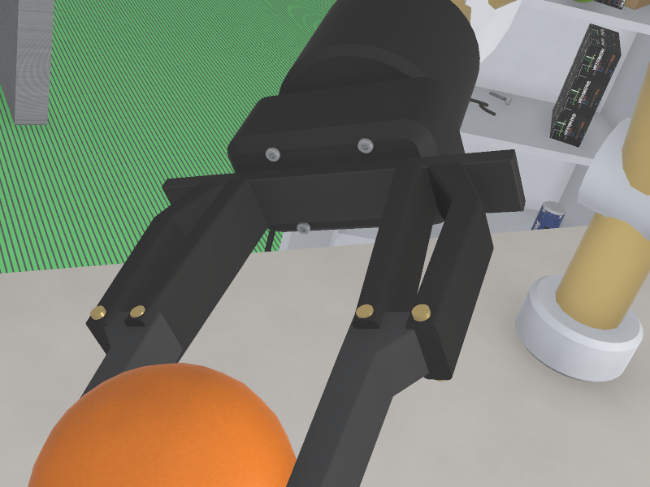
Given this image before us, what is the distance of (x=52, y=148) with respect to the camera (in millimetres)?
2327

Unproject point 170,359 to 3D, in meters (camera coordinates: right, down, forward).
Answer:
(-0.046, 0.035, 0.246)

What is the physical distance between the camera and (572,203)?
6.453ft

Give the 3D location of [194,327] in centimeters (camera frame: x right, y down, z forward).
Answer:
(-4.1, 2.6, 25.9)

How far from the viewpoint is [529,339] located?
1.822ft

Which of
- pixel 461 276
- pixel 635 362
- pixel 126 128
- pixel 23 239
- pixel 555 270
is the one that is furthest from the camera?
pixel 126 128

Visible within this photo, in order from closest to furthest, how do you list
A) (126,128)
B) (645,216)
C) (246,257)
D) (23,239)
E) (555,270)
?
1. (246,257)
2. (645,216)
3. (555,270)
4. (23,239)
5. (126,128)

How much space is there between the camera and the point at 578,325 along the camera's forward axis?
1.767 ft

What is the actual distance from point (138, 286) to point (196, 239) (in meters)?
0.023

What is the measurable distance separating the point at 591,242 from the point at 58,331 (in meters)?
0.331

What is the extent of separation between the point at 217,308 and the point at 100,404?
0.341 m

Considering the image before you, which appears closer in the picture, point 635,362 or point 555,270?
point 635,362

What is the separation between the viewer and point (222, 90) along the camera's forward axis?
291.4cm

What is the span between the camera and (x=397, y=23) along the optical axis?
297 mm

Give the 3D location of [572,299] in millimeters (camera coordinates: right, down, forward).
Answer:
(163, 37, 541)

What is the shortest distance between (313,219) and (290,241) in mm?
1160

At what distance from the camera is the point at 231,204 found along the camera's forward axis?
0.275 meters

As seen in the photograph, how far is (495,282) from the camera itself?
2.049 ft

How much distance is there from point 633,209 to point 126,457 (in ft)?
1.306

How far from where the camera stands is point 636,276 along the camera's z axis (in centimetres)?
51.8

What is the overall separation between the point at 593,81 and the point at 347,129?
58.57 inches

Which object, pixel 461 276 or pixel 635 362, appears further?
pixel 635 362
